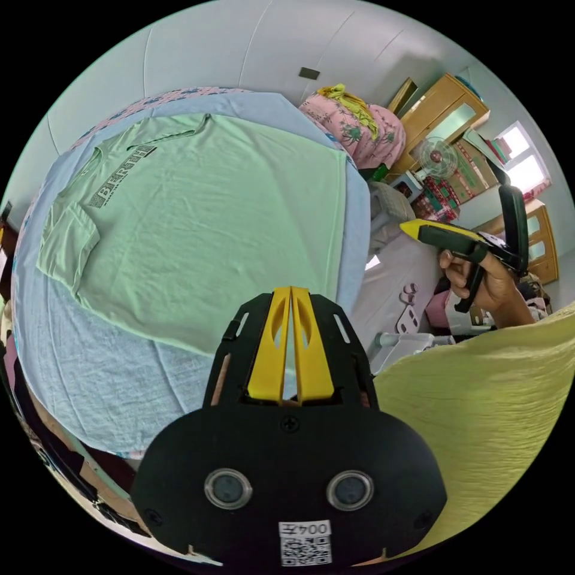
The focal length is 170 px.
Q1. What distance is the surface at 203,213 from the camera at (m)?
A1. 0.284 m

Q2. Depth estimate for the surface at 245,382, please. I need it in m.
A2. 0.063 m

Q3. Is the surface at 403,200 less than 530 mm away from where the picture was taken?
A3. no

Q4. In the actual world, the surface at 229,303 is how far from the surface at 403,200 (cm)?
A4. 175.3 cm

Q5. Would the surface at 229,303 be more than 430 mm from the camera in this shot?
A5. no

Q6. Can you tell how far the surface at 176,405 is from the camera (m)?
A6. 0.202 m

